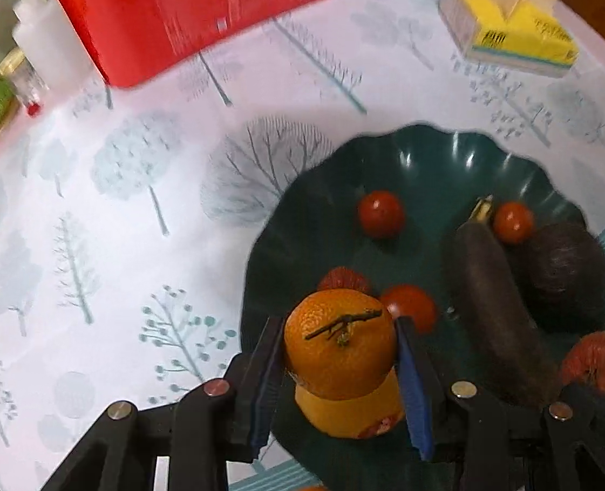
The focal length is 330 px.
Relative to the camera, point 213,181 sits at a depth of 22.4 cm.
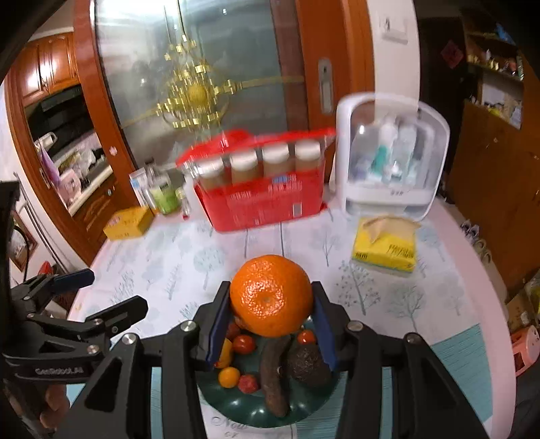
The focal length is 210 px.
Relative to the camera, point 146,175 sits at a depth of 60.2 cm.
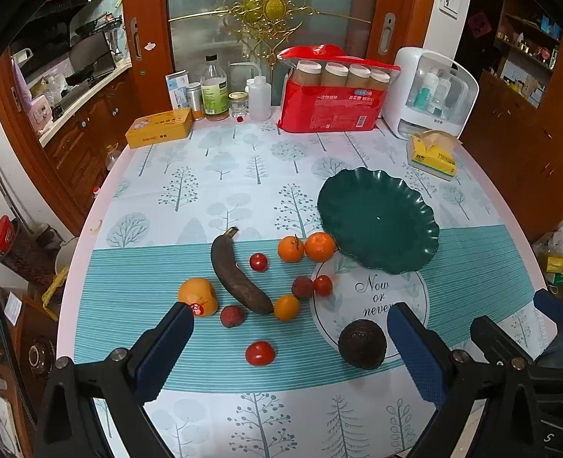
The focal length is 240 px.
Relative to the camera, point 170,88 sits at a depth of 56.1 cm.
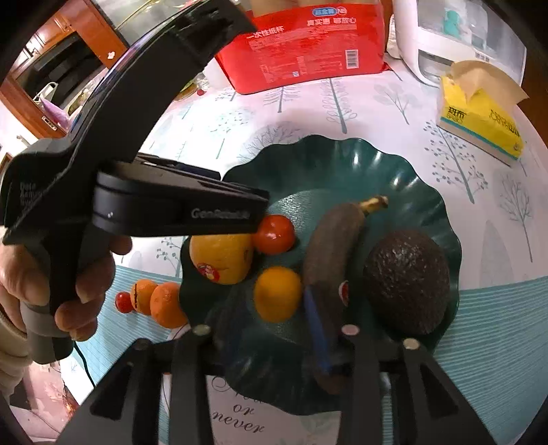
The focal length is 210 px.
Relative to the camera, point 400,309 sits at a depth of 10.2 cm.
